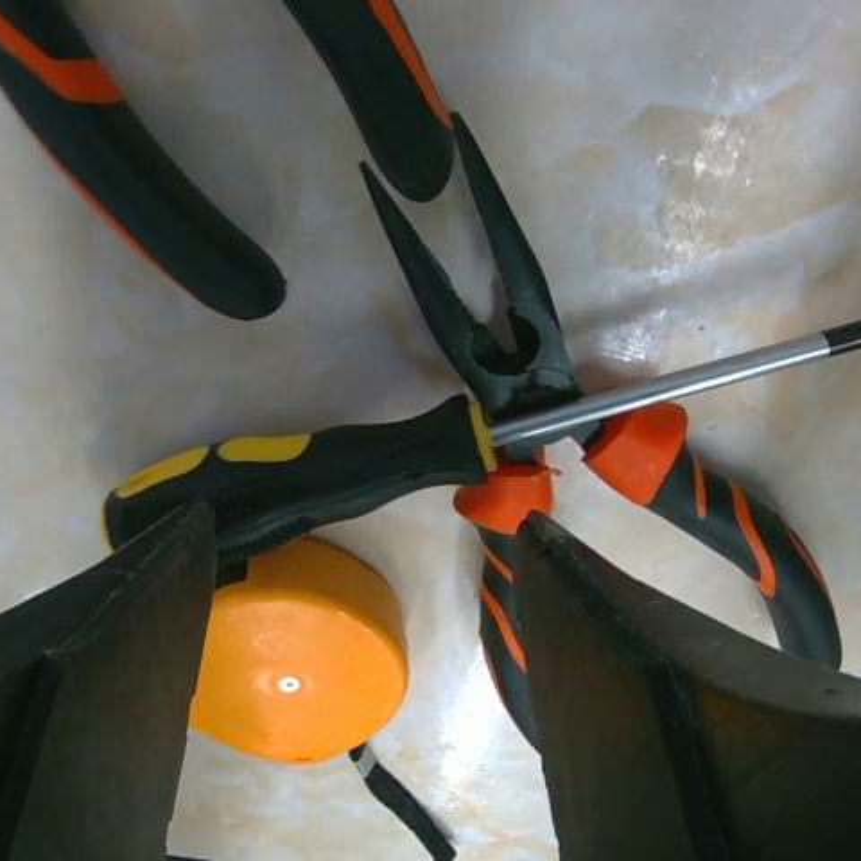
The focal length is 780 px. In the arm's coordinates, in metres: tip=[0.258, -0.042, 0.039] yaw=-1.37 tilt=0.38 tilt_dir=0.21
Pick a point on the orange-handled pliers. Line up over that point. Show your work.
Orange-handled pliers: pixel (521, 381)
Where the gripper would land: (357, 512)
Offset right in the image ≈ 0.031 m
Offset up in the image ≈ 0.025 m
Image right, in the arm's axes = (cos(yaw), sin(yaw)) = (cos(-1.37), sin(-1.37)) = (0.199, -0.980)
Image up, in the arm's axes = (-sin(yaw), cos(yaw)) = (0.980, 0.199)
Move = offset right × image right + offset up × image up = 0.031 × (0.199, -0.980) + 0.025 × (0.980, 0.199) = (0.031, -0.025) m
Goal = tip + move = (0.258, -0.042) + (0.031, -0.025) = (0.289, -0.067) m
Distance to move = √(0.031² + (-0.025)²) = 0.040 m
Lined up already (within 0.02 m)? 0.040 ≥ 0.02, so no
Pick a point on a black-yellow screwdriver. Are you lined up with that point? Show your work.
Black-yellow screwdriver: pixel (284, 485)
Where the gripper would land: (357, 512)
Offset right in the image ≈ -0.014 m
Offset up in the image ≈ 0.005 m
Image right, in the arm's axes = (cos(yaw), sin(yaw)) = (cos(-1.37), sin(-1.37)) = (0.199, -0.980)
Image up, in the arm's axes = (-sin(yaw), cos(yaw)) = (0.980, 0.199)
Move = offset right × image right + offset up × image up = -0.014 × (0.199, -0.980) + 0.005 × (0.980, 0.199) = (0.002, 0.015) m
Goal = tip + move = (0.258, -0.042) + (0.002, 0.015) = (0.260, -0.027) m
Distance to move = √(0.002² + 0.015²) = 0.015 m
Lined up (within 0.02 m)? 0.015 < 0.02, so yes
